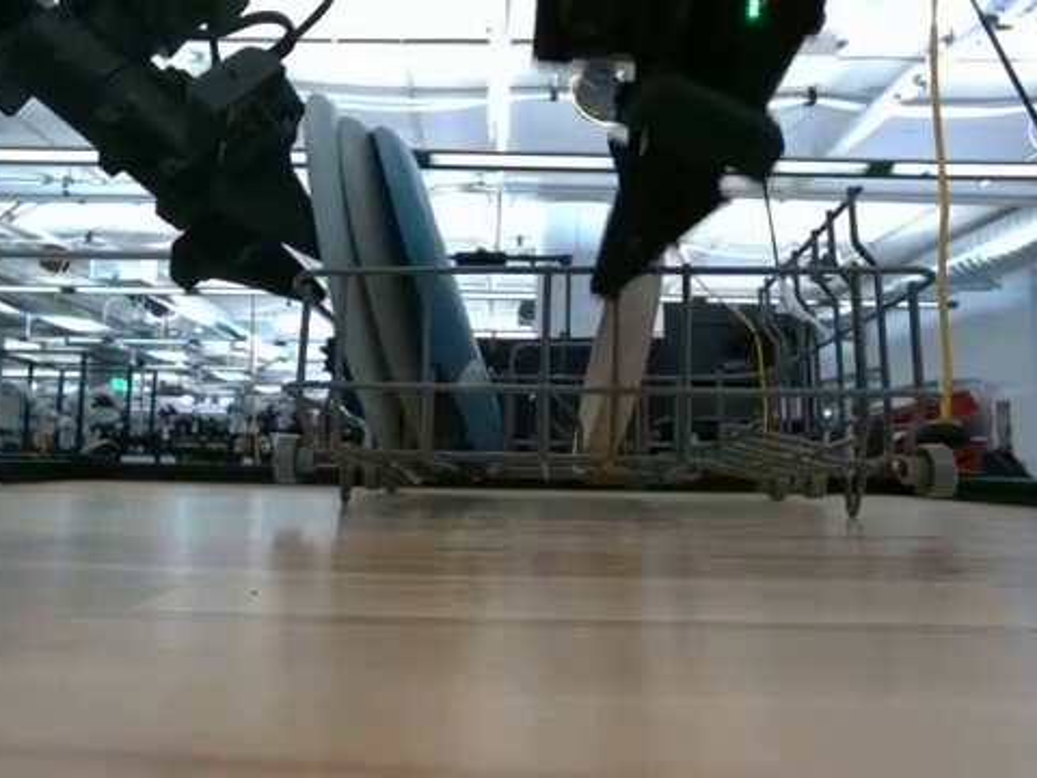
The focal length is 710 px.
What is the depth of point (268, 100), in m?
0.37
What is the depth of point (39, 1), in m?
0.41
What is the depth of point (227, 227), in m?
0.44
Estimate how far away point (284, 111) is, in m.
0.43
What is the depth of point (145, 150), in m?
0.38
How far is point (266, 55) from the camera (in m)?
0.34
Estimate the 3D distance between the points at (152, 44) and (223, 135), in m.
0.11
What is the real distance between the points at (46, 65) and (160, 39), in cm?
7.0
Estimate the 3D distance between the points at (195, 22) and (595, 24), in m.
0.26
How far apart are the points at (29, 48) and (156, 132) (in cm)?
7.8
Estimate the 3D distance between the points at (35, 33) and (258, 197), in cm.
14.6
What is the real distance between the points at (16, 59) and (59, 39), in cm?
2.7
